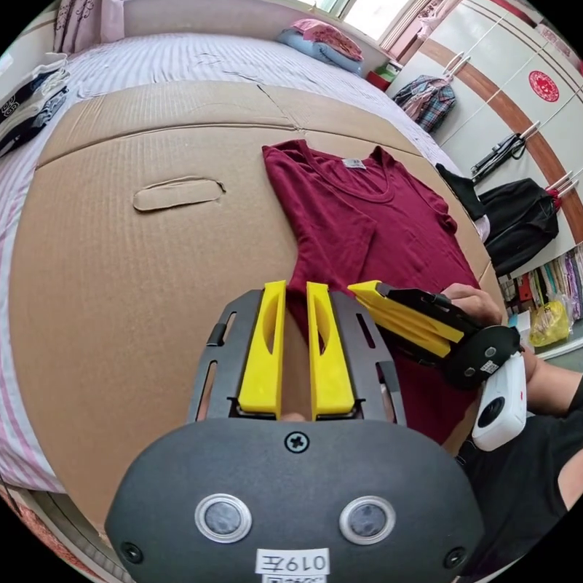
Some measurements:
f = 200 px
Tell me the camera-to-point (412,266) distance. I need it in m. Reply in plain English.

Roughly 0.405 meters.

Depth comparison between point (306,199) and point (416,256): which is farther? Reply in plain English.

Point (416,256) is further.

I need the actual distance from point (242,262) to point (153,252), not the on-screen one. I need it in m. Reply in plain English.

roughly 0.120 meters

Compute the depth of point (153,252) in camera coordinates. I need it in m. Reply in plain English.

I'd say 0.229 meters.

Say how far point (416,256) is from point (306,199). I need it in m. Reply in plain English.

Looks like 0.292 meters.

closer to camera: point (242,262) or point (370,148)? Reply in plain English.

It looks like point (242,262) is nearer.

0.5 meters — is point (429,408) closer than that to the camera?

Yes

